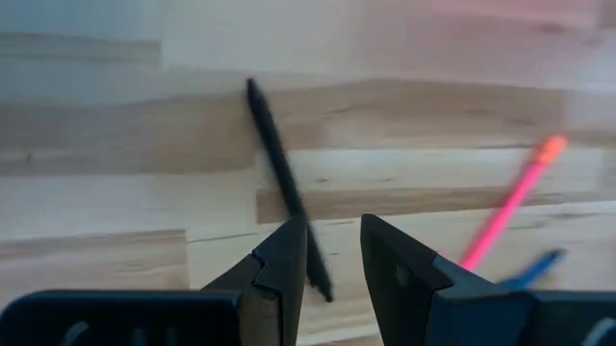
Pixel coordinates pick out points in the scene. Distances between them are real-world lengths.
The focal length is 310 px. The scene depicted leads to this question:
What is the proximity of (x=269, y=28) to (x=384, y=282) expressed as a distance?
146mm

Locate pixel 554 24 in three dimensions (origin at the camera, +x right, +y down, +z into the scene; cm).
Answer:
(17.1, -10.6, 21.5)

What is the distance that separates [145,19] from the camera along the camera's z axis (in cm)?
15.5

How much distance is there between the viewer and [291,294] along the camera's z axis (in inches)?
2.58

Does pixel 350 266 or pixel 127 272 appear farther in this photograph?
pixel 350 266

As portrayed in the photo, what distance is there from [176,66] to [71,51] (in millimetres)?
48

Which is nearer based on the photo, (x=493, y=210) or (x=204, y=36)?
(x=204, y=36)

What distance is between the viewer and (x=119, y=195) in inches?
6.52

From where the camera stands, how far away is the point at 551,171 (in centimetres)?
23.7

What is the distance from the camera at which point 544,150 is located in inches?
9.01

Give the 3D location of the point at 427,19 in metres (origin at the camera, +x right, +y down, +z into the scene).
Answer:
(0.073, -0.097, 0.192)

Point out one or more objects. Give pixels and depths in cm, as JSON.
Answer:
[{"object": "pen", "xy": [287, 187], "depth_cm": 18.5}]

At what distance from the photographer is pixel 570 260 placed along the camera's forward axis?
25.9 centimetres

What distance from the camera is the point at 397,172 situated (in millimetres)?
205

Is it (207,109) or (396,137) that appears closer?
(207,109)

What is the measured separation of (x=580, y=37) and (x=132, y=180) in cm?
31.3

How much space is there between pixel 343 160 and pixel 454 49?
0.103m

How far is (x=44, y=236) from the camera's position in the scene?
16.0cm
